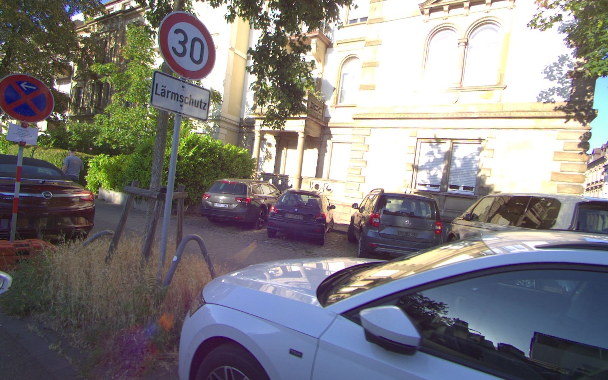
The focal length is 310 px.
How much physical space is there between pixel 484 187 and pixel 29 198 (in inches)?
464

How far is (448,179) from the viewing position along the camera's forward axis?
11.4 m

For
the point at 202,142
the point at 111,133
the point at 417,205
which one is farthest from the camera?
the point at 111,133

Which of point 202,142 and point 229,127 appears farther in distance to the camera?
point 229,127

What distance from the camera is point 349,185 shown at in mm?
13158

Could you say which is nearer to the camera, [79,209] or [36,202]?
[36,202]

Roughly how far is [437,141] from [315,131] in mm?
5727

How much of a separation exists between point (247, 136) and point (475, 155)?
12065 mm

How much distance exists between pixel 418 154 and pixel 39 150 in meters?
16.9

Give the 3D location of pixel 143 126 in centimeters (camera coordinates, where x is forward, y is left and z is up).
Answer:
(1452, 751, 321)

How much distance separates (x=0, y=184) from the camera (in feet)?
14.2

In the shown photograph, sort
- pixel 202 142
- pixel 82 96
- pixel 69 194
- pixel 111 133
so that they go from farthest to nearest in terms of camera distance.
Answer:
pixel 82 96
pixel 111 133
pixel 202 142
pixel 69 194

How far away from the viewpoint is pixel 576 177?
9360 mm

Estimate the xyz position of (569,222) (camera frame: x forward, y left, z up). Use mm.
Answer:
(4691, -3969, -344)

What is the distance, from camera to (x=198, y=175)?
10841 mm

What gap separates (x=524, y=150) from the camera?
398 inches

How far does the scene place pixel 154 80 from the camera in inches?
109

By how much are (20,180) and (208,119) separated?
2.90 metres

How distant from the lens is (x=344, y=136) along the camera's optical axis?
1507cm

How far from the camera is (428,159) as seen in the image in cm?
1183

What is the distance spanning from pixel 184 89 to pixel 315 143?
42.5 ft

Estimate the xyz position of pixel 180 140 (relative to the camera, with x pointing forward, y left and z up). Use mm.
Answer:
(10482, 4198, 1886)

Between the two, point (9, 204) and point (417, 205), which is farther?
point (417, 205)
